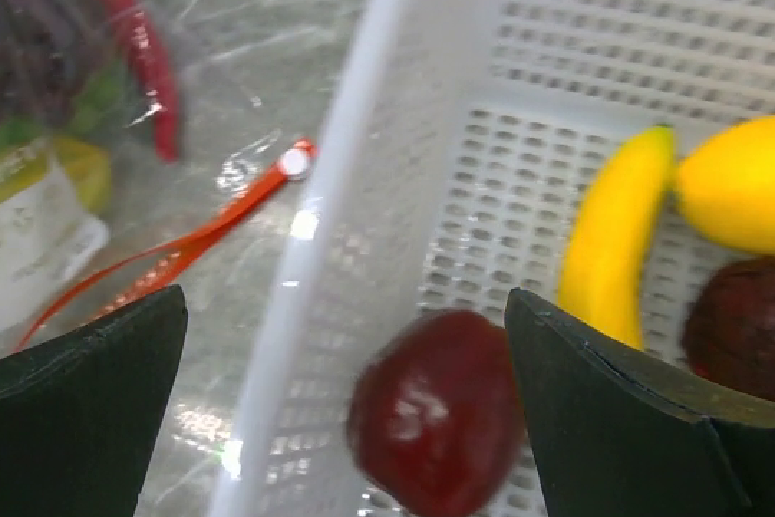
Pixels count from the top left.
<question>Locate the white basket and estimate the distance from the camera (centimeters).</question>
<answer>(323, 223), 20.6cm</answer>
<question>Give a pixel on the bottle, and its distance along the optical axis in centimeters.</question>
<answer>I can't answer that: there isn't a bottle in the photo.</answer>
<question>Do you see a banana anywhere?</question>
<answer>yep</answer>
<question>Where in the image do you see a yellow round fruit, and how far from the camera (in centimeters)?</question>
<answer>(754, 180), 23.3cm</answer>
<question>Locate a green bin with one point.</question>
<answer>I don't see a green bin.</answer>
